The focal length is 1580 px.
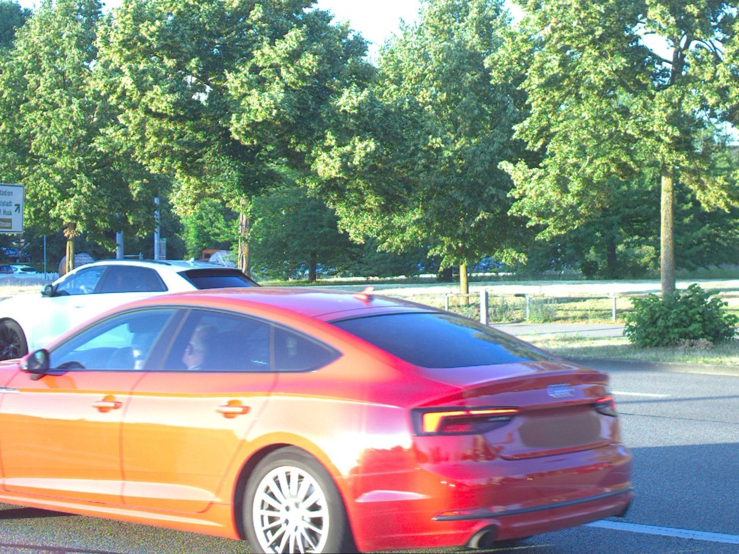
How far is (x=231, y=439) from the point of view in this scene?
764 centimetres

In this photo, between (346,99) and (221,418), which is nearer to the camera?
(221,418)

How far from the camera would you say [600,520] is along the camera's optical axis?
682cm

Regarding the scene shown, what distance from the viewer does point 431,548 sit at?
273 inches

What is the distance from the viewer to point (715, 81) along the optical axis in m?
25.8

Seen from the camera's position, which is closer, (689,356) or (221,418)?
(221,418)

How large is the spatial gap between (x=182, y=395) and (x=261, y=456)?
679mm

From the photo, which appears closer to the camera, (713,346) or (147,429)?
(147,429)

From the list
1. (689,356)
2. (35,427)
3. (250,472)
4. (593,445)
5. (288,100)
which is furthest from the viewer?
(288,100)

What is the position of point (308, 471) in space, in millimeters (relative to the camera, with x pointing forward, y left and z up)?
(7350, 283, -895)

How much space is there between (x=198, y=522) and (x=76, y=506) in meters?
0.96

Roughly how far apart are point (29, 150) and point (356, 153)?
16014mm

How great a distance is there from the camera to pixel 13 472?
29.2 feet

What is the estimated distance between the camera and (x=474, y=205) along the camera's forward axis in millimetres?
38926

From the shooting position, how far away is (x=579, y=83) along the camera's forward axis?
26580 millimetres

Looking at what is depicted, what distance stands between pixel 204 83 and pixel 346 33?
3.25 meters

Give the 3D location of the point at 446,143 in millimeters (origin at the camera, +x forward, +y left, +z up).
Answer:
(32820, -1596, 2745)

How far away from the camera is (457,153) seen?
33.0 m

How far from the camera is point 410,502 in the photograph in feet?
22.9

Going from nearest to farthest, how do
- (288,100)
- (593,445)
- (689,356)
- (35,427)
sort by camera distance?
(593,445), (35,427), (689,356), (288,100)

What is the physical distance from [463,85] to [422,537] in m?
32.2

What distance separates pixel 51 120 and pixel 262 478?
38.5 meters

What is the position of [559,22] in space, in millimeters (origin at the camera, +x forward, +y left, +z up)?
(26336, -3153, 4201)
